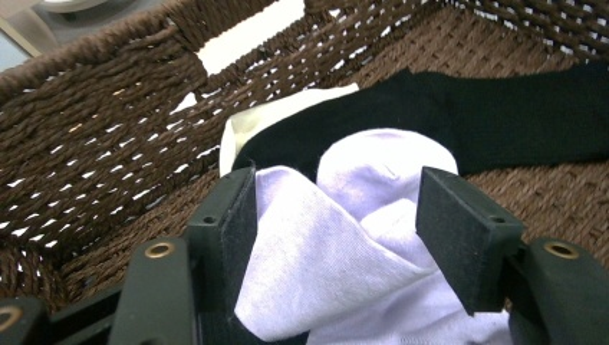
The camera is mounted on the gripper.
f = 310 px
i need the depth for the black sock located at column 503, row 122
Estimated at 207 mm.
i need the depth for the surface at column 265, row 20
Estimated at 190 mm.
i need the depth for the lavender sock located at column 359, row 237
Estimated at 130 mm.
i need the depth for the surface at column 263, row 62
Estimated at 203 mm.
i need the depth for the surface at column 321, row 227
Estimated at 145 mm.
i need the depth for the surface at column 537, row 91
Estimated at 214 mm.
